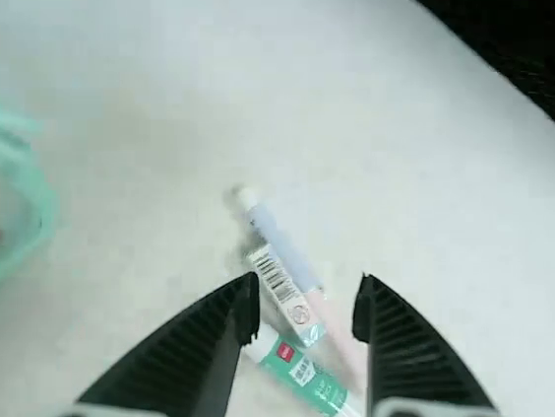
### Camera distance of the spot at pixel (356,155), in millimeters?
313

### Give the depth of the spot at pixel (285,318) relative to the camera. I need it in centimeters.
26.9

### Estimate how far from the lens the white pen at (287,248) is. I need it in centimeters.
27.9

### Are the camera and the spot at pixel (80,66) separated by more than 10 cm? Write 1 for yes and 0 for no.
1

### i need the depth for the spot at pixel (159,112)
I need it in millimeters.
286

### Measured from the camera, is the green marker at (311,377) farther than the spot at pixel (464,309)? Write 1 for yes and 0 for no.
0

